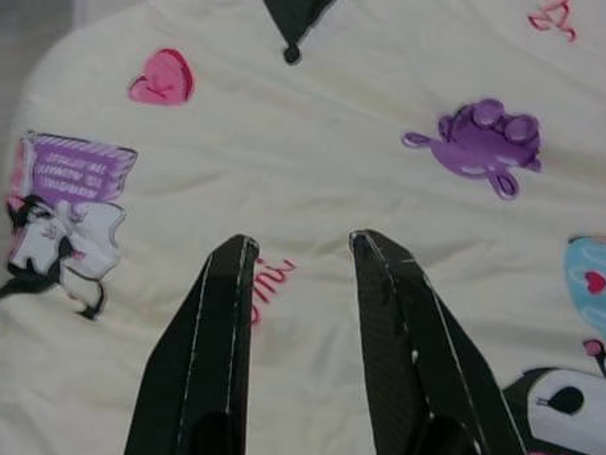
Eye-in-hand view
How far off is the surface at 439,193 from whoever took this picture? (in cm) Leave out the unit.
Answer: 41.9
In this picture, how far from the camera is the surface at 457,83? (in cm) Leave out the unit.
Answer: 47.9
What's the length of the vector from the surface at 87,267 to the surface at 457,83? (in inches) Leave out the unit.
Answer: 13.6
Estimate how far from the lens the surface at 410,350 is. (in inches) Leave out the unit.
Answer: 3.1
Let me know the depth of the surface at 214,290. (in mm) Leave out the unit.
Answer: 87
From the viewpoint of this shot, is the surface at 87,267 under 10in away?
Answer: No.
